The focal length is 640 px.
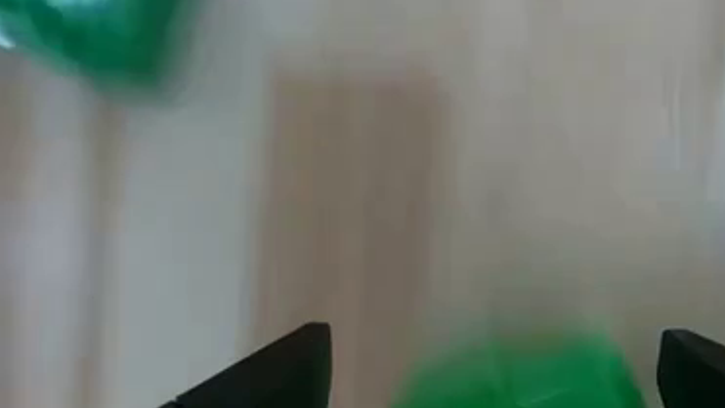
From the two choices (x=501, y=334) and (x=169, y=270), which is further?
(x=169, y=270)

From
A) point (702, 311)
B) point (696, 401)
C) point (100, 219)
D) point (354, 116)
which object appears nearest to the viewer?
point (696, 401)

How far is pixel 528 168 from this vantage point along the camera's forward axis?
122 mm

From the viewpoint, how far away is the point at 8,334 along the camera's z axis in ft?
0.540

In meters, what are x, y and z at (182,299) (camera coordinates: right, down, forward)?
(-0.040, 0.022, 0.149)

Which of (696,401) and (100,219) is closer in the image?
(696,401)

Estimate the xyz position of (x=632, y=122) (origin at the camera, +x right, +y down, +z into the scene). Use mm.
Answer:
(51, -16, 116)

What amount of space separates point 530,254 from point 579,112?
1.15 inches

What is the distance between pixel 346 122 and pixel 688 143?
67mm

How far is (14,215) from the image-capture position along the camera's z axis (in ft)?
0.531

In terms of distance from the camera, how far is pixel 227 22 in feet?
0.462

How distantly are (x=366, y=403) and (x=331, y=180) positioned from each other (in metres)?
0.048

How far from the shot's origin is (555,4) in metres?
0.119

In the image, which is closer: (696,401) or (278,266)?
(696,401)

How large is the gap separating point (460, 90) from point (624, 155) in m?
0.034

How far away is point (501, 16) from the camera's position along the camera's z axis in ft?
0.402

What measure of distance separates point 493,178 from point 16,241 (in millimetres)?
116

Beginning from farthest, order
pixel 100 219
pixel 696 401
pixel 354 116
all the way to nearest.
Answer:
pixel 100 219 > pixel 354 116 > pixel 696 401

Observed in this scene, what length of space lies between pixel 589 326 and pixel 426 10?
0.231ft

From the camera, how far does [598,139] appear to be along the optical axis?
0.386 feet

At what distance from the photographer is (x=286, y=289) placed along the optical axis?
0.140 metres

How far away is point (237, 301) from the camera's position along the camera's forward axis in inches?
5.69

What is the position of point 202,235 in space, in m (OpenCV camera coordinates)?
(-0.035, 0.007, 0.146)
